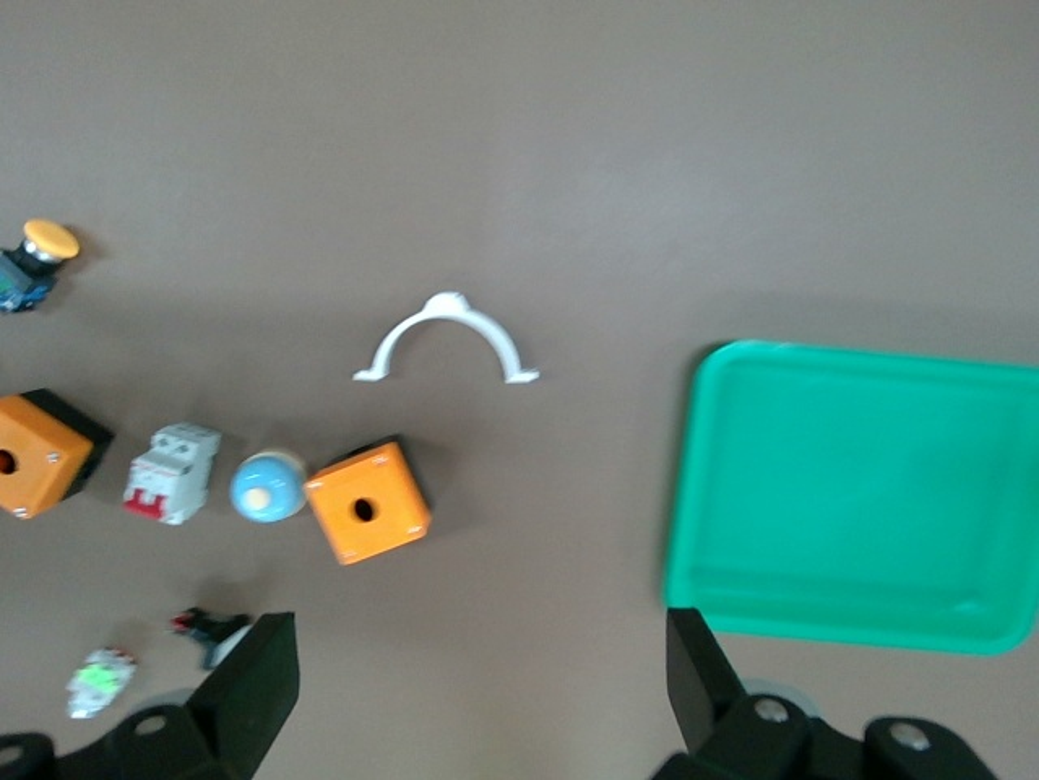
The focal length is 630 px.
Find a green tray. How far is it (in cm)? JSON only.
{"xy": [856, 502], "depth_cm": 56.6}
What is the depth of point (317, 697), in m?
0.619
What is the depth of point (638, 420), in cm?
55.4
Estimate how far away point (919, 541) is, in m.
0.572
